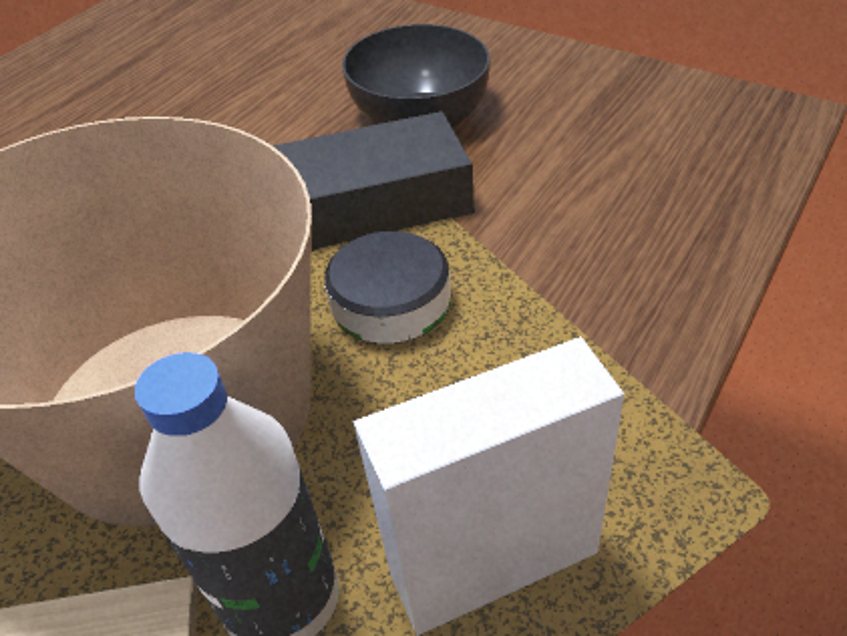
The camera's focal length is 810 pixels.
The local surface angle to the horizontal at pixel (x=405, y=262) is 0°.
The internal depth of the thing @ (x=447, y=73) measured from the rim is 5.1 centimetres.
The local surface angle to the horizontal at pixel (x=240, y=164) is 79°.
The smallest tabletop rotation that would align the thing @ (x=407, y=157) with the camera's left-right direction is 16°.
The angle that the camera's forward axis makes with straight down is 45°.
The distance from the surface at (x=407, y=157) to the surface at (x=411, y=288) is 13.3 centimetres.
